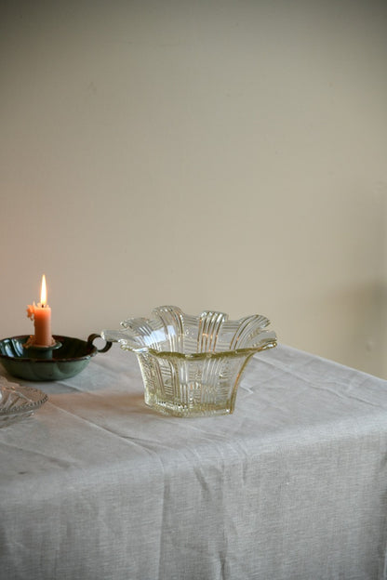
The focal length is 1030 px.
| viewer distance to pixel (285, 460) | 1.14 m |
| pixel (64, 50) depth (from camera) | 1.77 m |
| depth reading for the ribbed glass bowl at (193, 358) | 1.19 m |
| nearer of the fluted rim of bowl at (193, 334) and pixel (21, 277) | the fluted rim of bowl at (193, 334) |
| the glass base of bowl at (186, 407) depth | 1.22 m |
| depth to pixel (252, 471) | 1.12 m |
| distance from the ribbed glass bowl at (193, 358) to the glass base of bowl at (186, 407) | 0.07 m |
